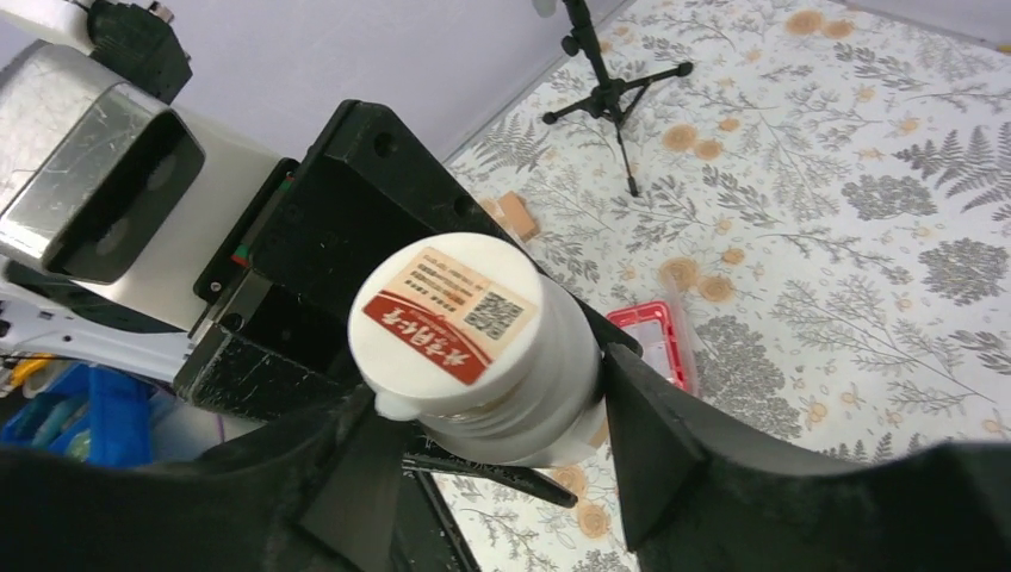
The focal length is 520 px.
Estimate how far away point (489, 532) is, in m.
0.496
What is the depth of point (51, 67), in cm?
10.0
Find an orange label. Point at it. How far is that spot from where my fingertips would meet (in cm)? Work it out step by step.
Where the fingertips would meet: pixel (507, 355), depth ~ 14.9 cm
Orange label: pixel (454, 315), depth ~ 10.2 cm
Ahead = object depth - fingertip depth = 10.2 - 14.9 = -4.7 cm
Right of the fingertips ~ -1.0 cm
Down from the fingertips ~ -1.4 cm
Straight-line distance = sqrt(ahead**2 + right**2 + down**2) = sqrt((-4.7)**2 + (-1.0)**2 + (-1.4)**2) = 5.0 cm
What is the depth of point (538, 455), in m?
0.126
